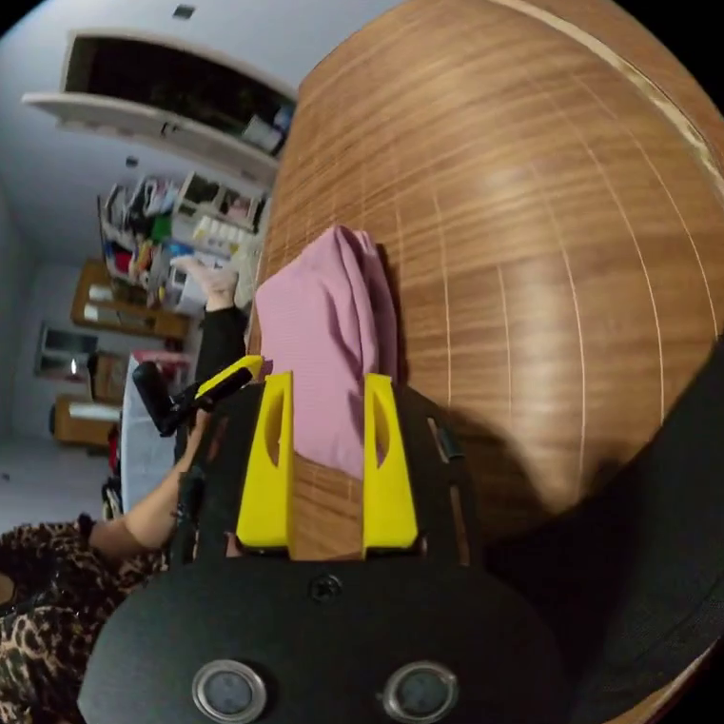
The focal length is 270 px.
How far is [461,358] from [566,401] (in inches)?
4.81

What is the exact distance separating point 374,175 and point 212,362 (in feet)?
2.281

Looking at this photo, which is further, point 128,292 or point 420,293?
point 128,292

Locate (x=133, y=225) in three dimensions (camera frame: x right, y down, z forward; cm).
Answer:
(-239.5, -156.4, 200.7)

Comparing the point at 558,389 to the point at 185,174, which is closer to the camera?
the point at 558,389

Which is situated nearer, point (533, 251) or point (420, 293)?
point (533, 251)

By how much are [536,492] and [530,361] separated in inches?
5.07

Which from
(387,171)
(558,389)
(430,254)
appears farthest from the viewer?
(387,171)

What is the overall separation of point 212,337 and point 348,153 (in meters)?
0.693

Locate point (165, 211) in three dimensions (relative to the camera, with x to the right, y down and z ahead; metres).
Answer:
(-1.970, -1.629, 2.049)

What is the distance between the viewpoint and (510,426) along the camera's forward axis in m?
0.244

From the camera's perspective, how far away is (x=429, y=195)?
35.2 centimetres

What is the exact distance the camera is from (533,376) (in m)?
0.237

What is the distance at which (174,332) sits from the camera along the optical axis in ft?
13.248

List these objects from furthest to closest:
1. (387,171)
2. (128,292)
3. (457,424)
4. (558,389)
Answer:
(128,292) → (387,171) → (457,424) → (558,389)

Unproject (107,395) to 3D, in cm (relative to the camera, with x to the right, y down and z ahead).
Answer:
(-443.1, 47.4, 328.8)

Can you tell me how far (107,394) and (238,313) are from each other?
469.3 cm

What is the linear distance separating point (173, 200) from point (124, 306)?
2943 mm

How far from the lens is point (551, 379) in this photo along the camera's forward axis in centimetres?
22.4

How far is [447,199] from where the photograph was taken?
33.1 cm

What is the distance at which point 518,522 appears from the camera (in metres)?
0.215

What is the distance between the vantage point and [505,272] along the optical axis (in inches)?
10.59

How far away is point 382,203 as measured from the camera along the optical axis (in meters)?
0.416
